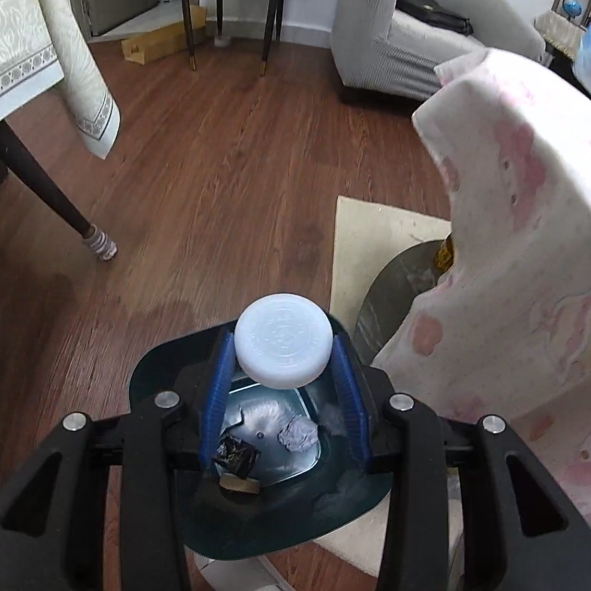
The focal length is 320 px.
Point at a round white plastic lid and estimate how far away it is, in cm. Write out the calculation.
Location: (284, 347)
Edges: (283, 293), (283, 389)
Apparent size = 389 − 293 = 96 px
Actual size ≈ 3.9 cm
Distance = focal length × actual size / apparent size = 320 × 3.9 / 96 = 13.0 cm
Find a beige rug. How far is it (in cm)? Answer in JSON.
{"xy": [369, 247], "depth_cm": 71.6}
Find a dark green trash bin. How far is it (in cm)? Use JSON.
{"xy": [160, 367], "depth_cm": 29.9}
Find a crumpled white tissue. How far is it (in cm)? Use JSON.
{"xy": [299, 435], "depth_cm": 46.2}
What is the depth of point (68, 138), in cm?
86.1
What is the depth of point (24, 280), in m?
0.58
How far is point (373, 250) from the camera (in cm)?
71.3
